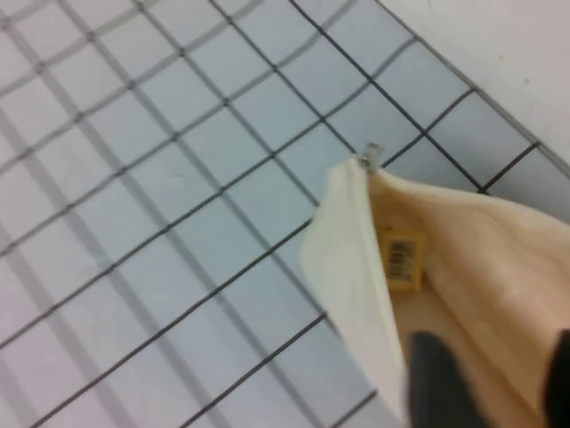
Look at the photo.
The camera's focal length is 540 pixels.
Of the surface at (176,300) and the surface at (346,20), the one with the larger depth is the surface at (346,20).
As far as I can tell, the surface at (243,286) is 339 mm from the camera.
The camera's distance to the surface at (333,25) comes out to 397 mm.
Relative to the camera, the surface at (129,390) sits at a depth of 329 mm.
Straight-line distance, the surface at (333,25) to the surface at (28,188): 245 mm.
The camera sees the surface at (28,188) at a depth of 376 mm.
